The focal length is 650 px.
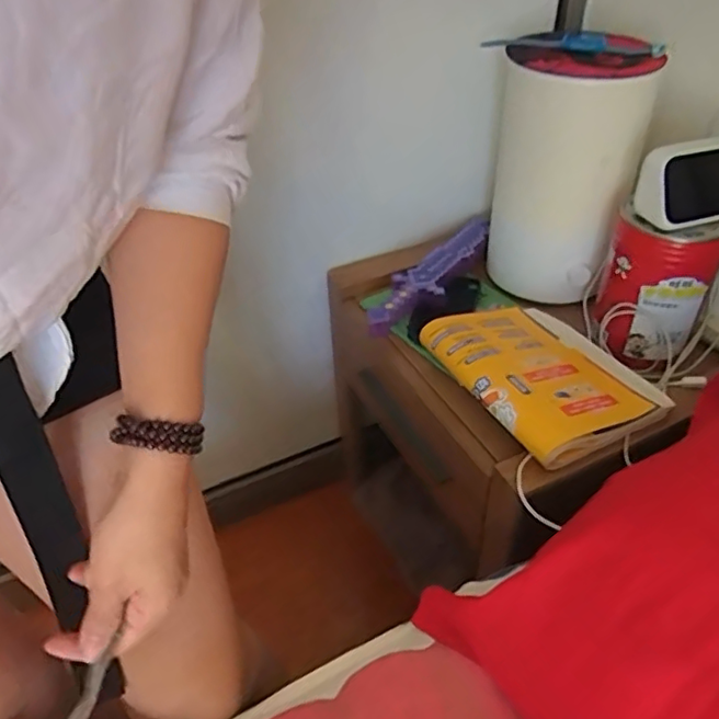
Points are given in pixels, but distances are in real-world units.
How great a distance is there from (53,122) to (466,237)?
0.759 m

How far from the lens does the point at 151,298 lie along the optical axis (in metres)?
0.390

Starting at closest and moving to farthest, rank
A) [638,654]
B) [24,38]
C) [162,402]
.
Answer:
[24,38] → [162,402] → [638,654]

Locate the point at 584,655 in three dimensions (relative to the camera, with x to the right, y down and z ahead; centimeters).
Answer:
(17.2, 22.7, 47.3)

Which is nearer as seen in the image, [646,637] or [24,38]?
[24,38]

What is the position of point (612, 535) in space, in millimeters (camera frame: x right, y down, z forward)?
(214, 149, 530)

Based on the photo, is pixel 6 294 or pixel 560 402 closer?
pixel 6 294

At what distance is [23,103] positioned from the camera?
238mm

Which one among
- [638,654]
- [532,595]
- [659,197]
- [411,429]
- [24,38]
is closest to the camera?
[24,38]

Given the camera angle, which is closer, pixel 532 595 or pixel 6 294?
pixel 6 294

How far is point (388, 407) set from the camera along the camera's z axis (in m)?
0.896

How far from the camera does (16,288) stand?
0.951ft

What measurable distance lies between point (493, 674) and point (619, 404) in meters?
0.346

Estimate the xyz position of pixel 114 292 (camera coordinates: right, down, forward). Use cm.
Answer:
(-14.4, -3.9, 39.4)

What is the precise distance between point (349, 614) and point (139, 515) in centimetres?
82.3

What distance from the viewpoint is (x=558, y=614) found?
0.501 meters

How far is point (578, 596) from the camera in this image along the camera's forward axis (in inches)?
19.70

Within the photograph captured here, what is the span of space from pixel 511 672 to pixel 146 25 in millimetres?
490

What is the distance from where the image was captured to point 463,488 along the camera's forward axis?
78.0 cm

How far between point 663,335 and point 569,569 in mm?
380

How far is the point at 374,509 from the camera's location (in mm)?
1157

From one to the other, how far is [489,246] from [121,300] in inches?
27.55

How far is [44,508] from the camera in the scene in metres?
0.414
